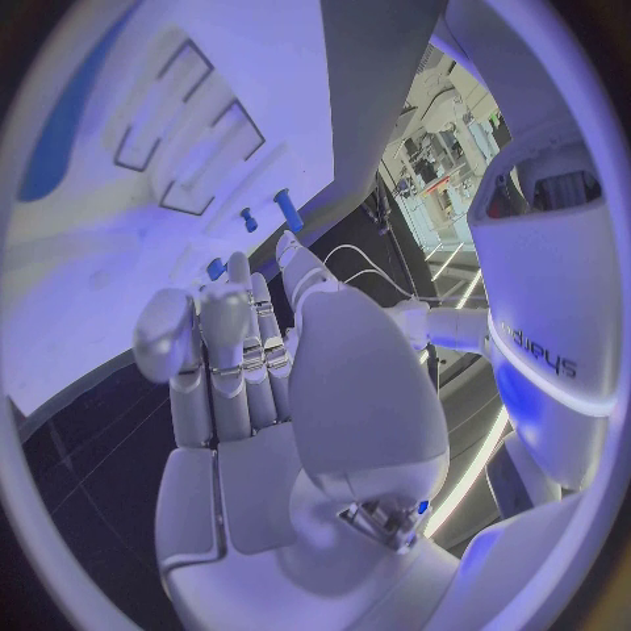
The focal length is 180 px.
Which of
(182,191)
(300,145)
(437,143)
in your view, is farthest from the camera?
(437,143)

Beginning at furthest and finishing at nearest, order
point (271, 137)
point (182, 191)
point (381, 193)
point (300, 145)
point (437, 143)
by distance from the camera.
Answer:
1. point (437, 143)
2. point (381, 193)
3. point (300, 145)
4. point (271, 137)
5. point (182, 191)

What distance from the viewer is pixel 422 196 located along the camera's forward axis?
2195 millimetres

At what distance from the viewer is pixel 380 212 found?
648 mm

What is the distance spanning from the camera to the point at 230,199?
0.481ft

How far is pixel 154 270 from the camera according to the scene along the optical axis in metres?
0.14

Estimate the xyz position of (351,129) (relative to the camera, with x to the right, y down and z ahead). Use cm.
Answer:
(5.3, -18.4, 17.0)

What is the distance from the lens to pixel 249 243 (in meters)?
0.27

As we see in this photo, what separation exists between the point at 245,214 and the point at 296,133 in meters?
0.09

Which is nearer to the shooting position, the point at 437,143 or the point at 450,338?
the point at 450,338

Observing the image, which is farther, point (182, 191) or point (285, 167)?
point (285, 167)

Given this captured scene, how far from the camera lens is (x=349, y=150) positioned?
0.703 feet

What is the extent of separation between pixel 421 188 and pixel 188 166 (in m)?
3.14

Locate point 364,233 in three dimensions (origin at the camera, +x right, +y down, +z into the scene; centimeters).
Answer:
(23.1, -26.7, 67.6)

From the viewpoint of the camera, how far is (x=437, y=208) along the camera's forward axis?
223.7 centimetres

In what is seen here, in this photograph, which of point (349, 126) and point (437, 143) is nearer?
point (349, 126)

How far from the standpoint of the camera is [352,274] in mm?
669

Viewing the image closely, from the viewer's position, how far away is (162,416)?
1.776 ft

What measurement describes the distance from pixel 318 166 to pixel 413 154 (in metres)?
3.20

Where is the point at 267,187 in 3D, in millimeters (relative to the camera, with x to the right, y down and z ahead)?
(-45, -112, 172)

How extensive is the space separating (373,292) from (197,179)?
664mm

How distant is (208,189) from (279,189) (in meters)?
0.11

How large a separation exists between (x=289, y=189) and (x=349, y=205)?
1.248 ft
